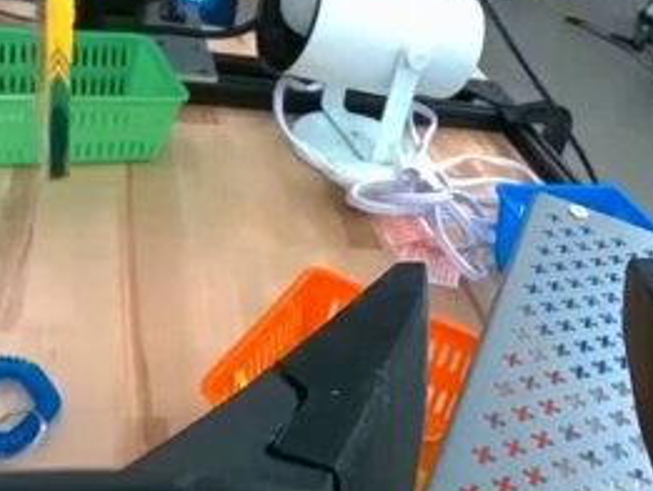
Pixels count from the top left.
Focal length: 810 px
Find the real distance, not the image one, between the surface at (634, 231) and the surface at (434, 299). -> 190 mm
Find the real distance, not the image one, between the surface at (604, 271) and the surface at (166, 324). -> 247 mm
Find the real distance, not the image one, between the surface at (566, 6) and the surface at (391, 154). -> 4531 mm
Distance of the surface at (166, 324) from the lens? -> 480 mm
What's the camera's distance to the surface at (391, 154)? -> 637 mm
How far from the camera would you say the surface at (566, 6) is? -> 4713 mm
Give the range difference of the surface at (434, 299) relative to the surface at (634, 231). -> 170 mm
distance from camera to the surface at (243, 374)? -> 391 mm
